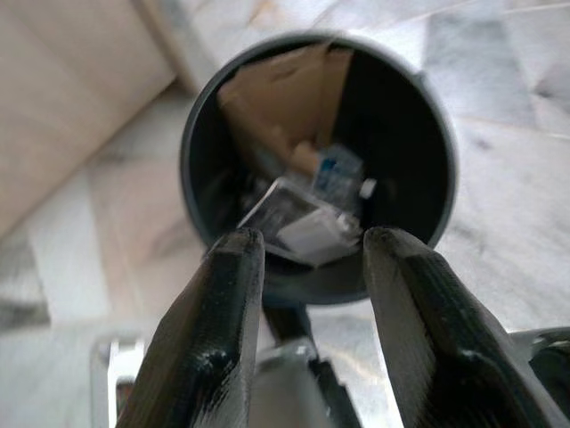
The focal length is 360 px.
Query: What depth does the camera see the spot at (314, 167) at?
(A) 72.2 cm (B) 248.7 cm (C) 38.9 cm (D) 134.0 cm
Result: (C) 38.9 cm
Query: What depth does the camera see the spot at (324, 317) at?
(A) 132.5 cm (B) 61.1 cm (C) 287.4 cm
Result: (B) 61.1 cm
Query: What depth does the camera see the spot at (101, 71) at?
(A) 48.8 cm (B) 96.9 cm (C) 192.4 cm
Result: (A) 48.8 cm
Query: What depth does the camera see the spot at (98, 222) at?
(A) 28.2 cm (B) 64.6 cm (C) 42.7 cm (D) 97.8 cm
Result: (B) 64.6 cm
Query: What depth does the camera see the spot at (517, 324) at?
(A) 118.1 cm (B) 221.4 cm (C) 63.0 cm (D) 33.6 cm
Result: (C) 63.0 cm
